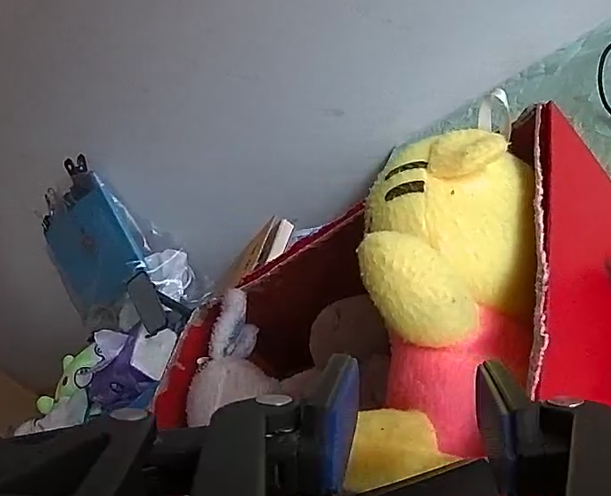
Seen from the camera, the point at (17, 157) lies at a depth of 1.076 metres.
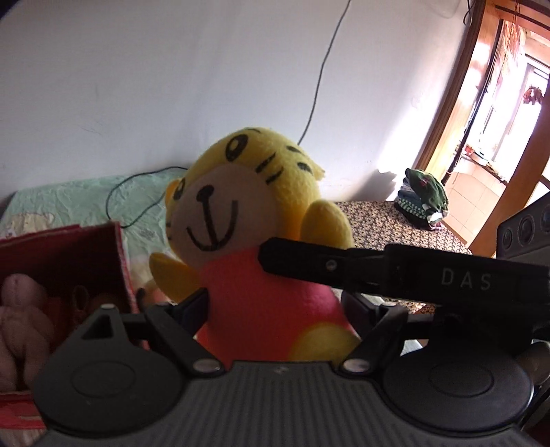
Seen from the camera, the point at (313, 93) lies at a depth of 0.693 metres.
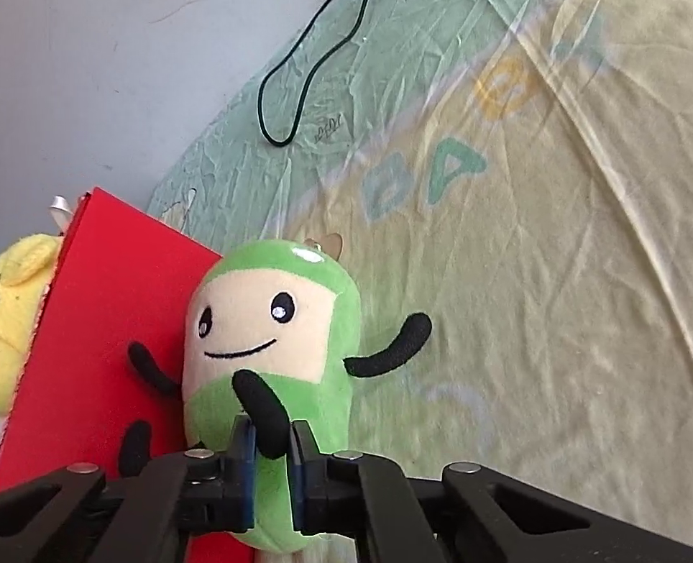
Seen from the camera, the point at (19, 230) lies at a depth of 0.819 metres.
